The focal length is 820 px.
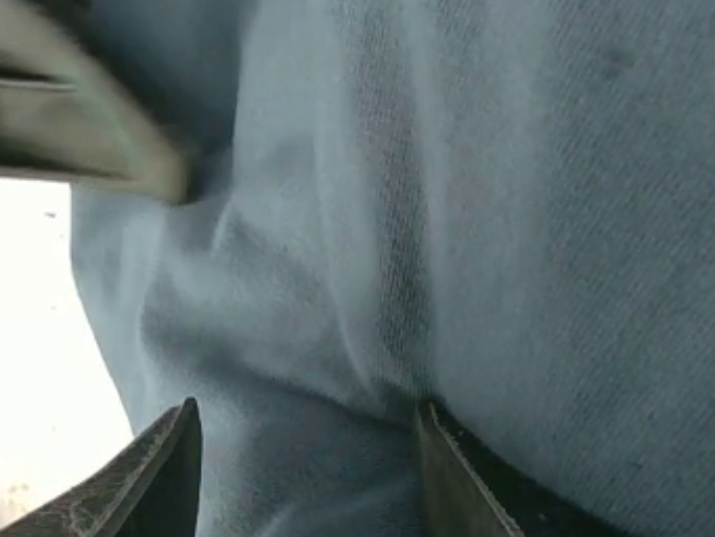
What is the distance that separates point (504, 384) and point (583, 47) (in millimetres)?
50

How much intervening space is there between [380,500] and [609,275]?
0.061 m

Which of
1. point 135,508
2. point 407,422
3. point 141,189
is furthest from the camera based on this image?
point 141,189

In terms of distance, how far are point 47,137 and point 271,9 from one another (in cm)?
6.0

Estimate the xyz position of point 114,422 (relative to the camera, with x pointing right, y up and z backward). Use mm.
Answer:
(-102, -65, -338)

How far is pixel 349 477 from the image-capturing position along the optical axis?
152 millimetres

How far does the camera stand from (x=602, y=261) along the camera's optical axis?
4.46 inches

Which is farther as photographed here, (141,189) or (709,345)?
(141,189)

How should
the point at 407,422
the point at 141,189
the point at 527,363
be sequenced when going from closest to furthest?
the point at 527,363 < the point at 407,422 < the point at 141,189

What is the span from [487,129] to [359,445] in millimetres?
64

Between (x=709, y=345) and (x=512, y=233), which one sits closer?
(x=709, y=345)

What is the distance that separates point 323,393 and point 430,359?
30 millimetres

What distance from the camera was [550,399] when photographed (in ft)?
0.393

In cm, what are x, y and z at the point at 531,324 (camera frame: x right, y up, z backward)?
(2.6, -0.8, -12.2)

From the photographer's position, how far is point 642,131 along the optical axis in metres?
0.109

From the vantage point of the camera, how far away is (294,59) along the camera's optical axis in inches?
7.00

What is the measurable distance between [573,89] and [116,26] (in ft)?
0.436

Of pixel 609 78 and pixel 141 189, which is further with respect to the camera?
pixel 141 189

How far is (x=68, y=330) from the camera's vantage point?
39.5cm

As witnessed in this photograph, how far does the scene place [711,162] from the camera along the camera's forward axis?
0.337 feet

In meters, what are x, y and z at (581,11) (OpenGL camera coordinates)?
(0.030, 0.035, -0.114)

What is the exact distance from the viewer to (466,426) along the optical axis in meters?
0.134

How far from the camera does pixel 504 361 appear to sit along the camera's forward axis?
12.7 centimetres
